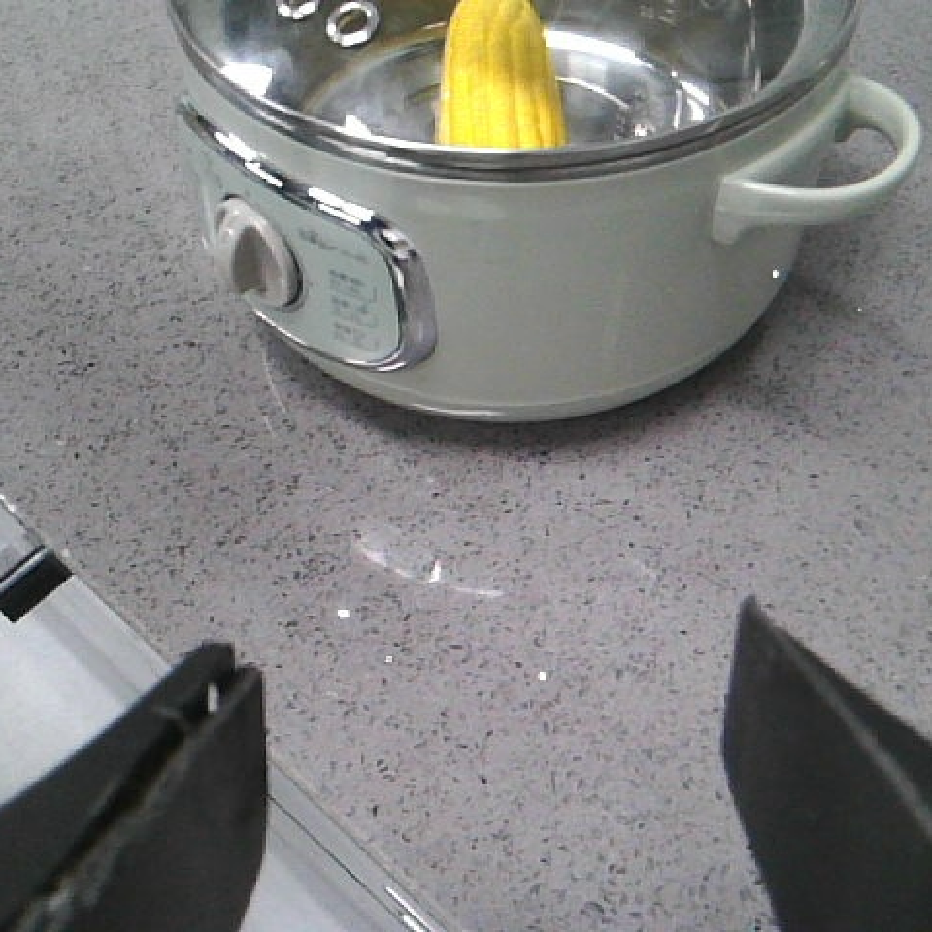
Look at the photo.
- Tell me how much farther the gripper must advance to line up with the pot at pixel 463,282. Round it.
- 20 cm.
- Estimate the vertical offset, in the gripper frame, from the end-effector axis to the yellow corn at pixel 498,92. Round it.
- 7 cm up.
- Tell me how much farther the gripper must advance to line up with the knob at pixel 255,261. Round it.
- 23 cm.
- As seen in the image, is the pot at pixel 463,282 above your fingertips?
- Yes.
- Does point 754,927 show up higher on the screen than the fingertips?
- No.
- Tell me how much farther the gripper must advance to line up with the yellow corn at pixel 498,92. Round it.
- 29 cm.
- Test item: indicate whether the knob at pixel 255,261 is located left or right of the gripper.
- Left.
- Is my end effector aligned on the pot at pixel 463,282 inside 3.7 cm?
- Yes.
